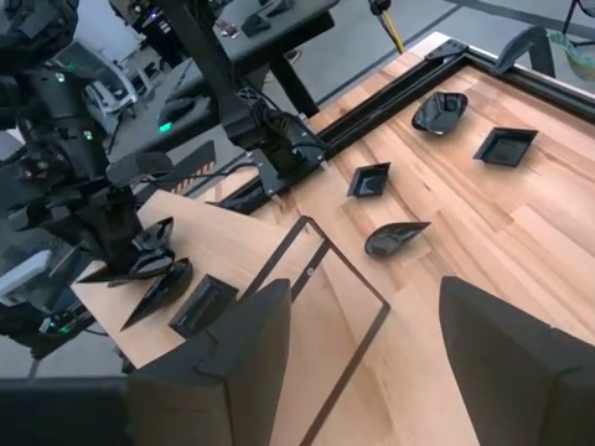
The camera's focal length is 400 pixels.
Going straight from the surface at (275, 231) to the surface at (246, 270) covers 5.2 centimeters.
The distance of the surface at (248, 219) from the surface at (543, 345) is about 41.9 centimeters.
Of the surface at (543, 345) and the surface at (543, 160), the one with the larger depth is the surface at (543, 160).
